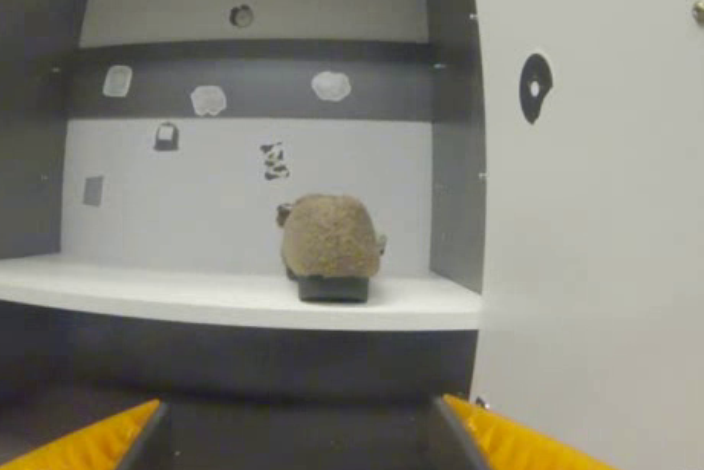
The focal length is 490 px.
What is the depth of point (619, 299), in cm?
16.3
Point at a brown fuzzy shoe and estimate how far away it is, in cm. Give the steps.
Pixel: (331, 244)
Opposite edges: (282, 248), (383, 248)
Size in the image = 383 - 282 = 101 px
True size ≈ 7.8 cm
Depth = focal length * true size / size in the image = 490 * 7.8 / 101 = 37.8 cm
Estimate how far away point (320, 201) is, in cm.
36.8
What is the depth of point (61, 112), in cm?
61.9
